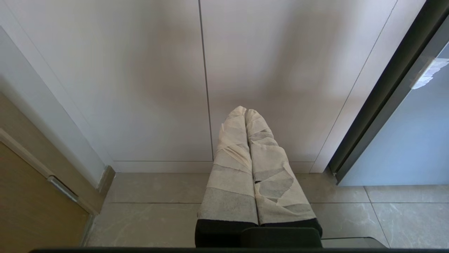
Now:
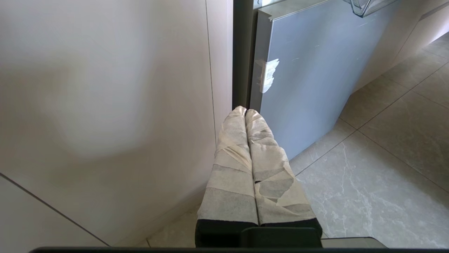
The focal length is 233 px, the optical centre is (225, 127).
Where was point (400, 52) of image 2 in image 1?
out of view
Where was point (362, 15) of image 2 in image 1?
out of view
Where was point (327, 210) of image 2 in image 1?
[377, 215]
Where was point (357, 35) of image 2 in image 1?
out of view
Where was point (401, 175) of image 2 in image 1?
out of view
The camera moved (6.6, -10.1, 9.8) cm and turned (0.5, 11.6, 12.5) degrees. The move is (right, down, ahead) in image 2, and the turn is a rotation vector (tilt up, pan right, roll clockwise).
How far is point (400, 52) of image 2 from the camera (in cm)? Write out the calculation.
In image 1: out of view, so can't triangulate
Depth by eye ~ 143.4 cm
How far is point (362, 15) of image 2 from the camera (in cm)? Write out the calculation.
In image 1: out of view, so can't triangulate
Depth by eye ~ 64.0 cm
